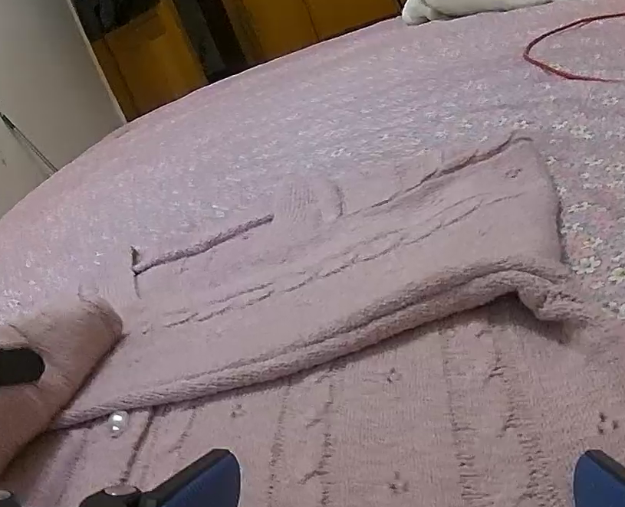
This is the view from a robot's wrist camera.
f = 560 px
Question: What's the camera's distance to the spot at pixel 560,315, in mm? A rough figure will do. Write numbers in words.
Answer: one hundred eighty-nine millimetres

Question: I need the actual distance from the spot at pixel 472,198 to the spot at pixel 560,315, not the on-screen one. Measure in mm. A rough figure will do. Write numbers in words.
Answer: one hundred twenty-three millimetres

Question: Depth to the spot at pixel 1,122, please. Measure in mm. A rough figure will do. Write numbers in words.
Answer: two thousand five hundred sixty millimetres

Question: Is the spot at pixel 179,175 at a shallower depth than the spot at pixel 541,418?
Answer: nope

Question: What's nearer the camera in this picture, the spot at pixel 110,211 or the spot at pixel 41,97?
Answer: the spot at pixel 110,211

Question: The spot at pixel 472,198 — depth, in mm? A rough figure will do. Write numbers in words.
Answer: three hundred one millimetres

Question: Length of the straight line joining the spot at pixel 41,97 and the spot at pixel 541,418, in mm? A rough figure will do. Write numbers in words.
Answer: three thousand three hundred eight millimetres

